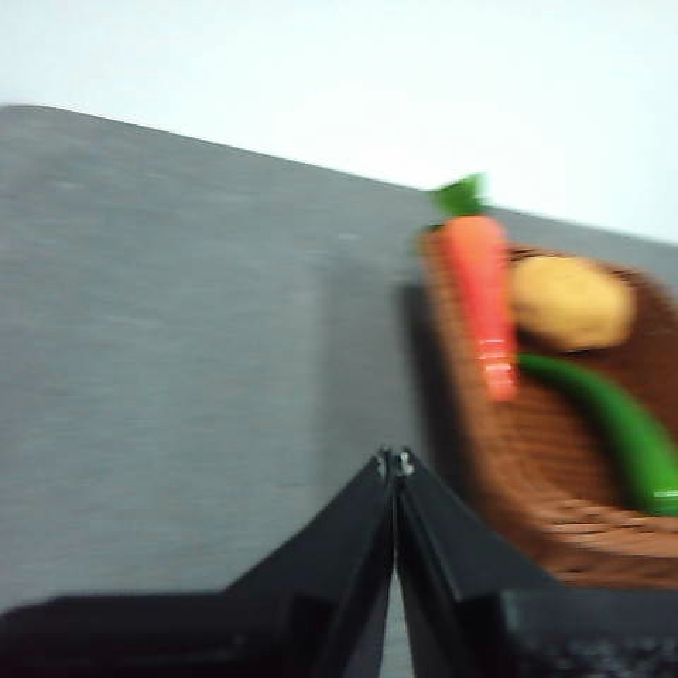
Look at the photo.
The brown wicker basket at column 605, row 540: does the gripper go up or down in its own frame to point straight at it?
Down.
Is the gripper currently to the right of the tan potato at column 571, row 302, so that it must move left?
Nope.
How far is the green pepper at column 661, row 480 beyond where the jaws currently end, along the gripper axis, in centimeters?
16.3cm.
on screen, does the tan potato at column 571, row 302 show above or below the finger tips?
Above.
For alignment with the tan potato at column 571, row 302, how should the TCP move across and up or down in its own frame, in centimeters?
11.7cm to the right, then 5.6cm down.
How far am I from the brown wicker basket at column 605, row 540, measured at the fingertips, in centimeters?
13.9cm.
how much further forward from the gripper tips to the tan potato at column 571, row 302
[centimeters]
30.5cm.
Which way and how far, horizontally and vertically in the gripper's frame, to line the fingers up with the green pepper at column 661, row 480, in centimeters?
12.8cm to the right, then 10.2cm down.
